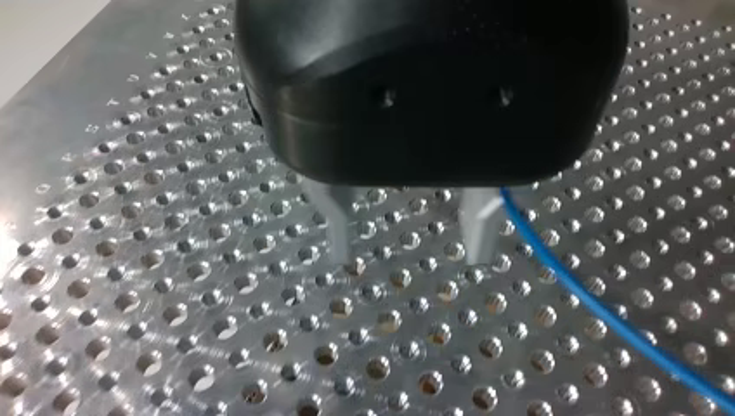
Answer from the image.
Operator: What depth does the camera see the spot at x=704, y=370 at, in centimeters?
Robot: The camera is 20.6 cm from the spot at x=704, y=370.
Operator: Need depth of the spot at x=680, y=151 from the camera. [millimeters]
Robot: About 277 mm from the camera.
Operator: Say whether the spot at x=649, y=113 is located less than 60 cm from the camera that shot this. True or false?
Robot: true
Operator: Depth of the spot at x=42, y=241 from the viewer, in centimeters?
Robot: Around 21.8 cm.
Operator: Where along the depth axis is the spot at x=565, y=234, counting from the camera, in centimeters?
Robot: 24.0 cm.
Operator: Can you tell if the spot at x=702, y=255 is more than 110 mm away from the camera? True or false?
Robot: true
